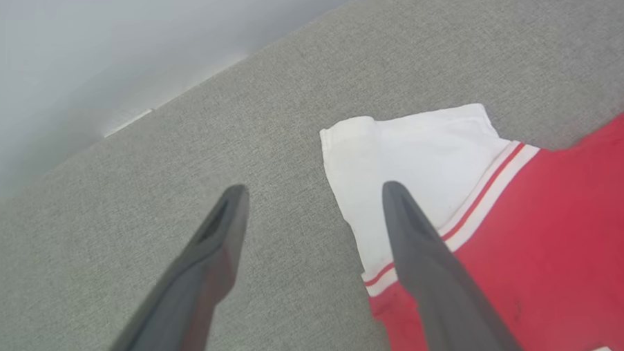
[request] Say whether the spot at pixel (x=414, y=150) sits closer to the lens than the spot at pixel (x=47, y=45) does. True or false?
[reply] True.
[request] Compute the depth of the spot at pixel (x=97, y=184) in camera coordinates. Report lengths in mm.
[reply] 318 mm.
[request] Which is the closer of the two, the spot at pixel (x=566, y=206) or the spot at pixel (x=170, y=130)?
[reply] The spot at pixel (x=566, y=206).
